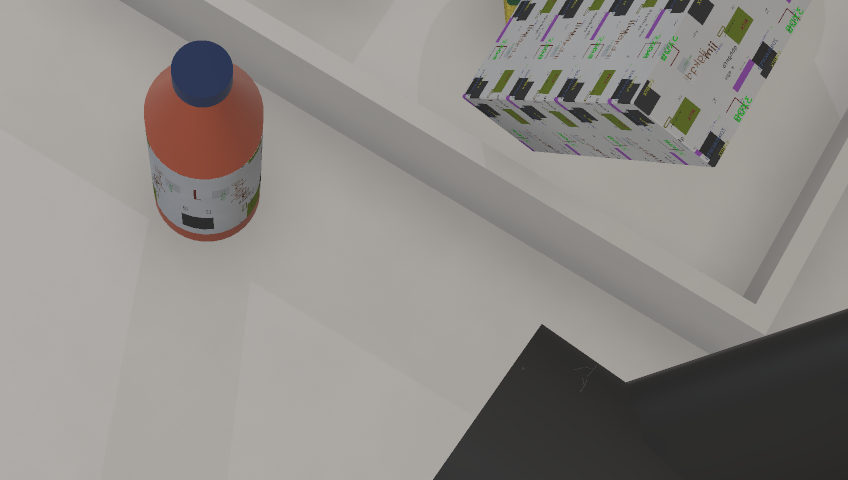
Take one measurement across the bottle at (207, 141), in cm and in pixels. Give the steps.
Actual size: about 5.9 cm
Edges: (147, 141), (262, 141)
Size in pixels = 262 - 147 = 115 px
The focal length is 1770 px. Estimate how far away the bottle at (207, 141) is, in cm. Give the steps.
Distance from the camera = focal length * actual size / size in pixels = 1770 * 5.9 / 115 = 90.8 cm
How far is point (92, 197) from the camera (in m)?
1.029
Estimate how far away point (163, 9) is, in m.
1.038
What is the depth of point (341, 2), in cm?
107.7
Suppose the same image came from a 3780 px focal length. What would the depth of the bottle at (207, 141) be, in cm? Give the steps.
Distance from the camera = focal length * actual size / size in pixels = 3780 * 5.9 / 115 = 193.9 cm
